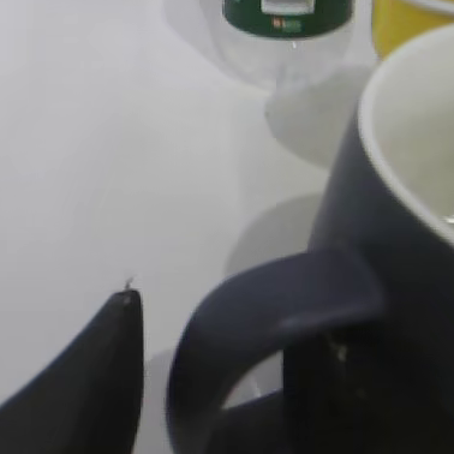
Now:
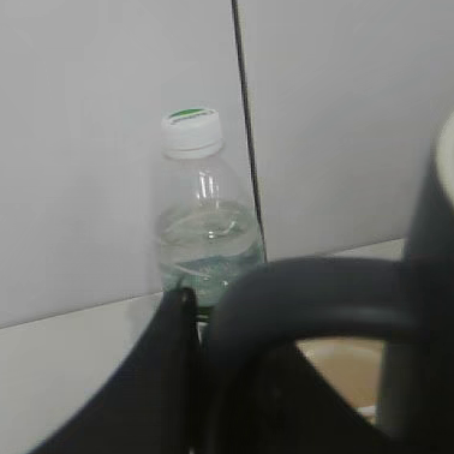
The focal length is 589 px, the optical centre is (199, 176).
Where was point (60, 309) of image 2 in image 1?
out of view
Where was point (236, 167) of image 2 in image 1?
out of view
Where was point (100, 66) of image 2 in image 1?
out of view
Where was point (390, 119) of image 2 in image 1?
out of view
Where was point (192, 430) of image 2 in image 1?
on the gripper
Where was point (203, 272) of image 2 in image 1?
out of view
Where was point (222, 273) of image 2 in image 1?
out of view
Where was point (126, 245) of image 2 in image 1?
out of view
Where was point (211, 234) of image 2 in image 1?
out of view
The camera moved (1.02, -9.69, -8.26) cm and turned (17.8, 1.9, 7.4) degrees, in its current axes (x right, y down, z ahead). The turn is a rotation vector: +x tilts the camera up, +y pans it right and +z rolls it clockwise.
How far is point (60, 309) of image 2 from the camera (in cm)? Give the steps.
Match in image 1: out of view, so can't triangulate
Estimated depth ~ 45.0 cm
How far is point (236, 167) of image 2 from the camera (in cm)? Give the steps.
Match in image 1: out of view, so can't triangulate
Estimated depth ~ 43.2 cm
